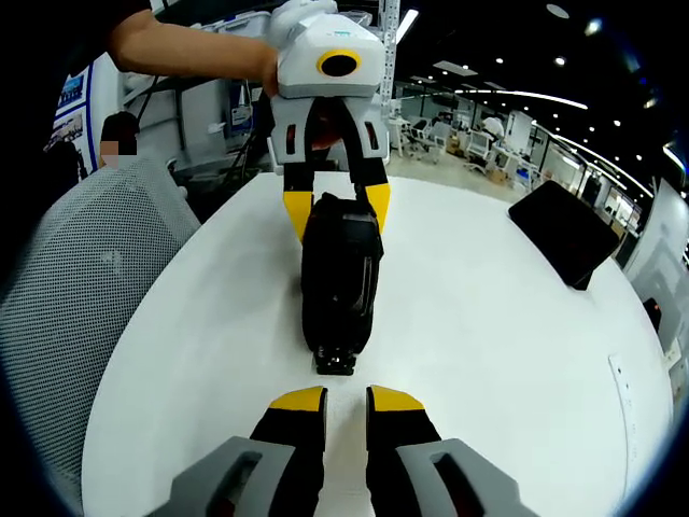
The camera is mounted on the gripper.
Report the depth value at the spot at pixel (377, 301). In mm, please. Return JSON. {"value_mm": 198}
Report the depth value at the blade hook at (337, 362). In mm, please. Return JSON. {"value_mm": 142}
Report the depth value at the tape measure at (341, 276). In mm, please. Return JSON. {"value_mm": 131}
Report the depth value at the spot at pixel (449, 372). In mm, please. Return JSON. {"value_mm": 145}
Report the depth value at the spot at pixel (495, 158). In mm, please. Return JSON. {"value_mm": 3147}
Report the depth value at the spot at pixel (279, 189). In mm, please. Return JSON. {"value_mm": 382}
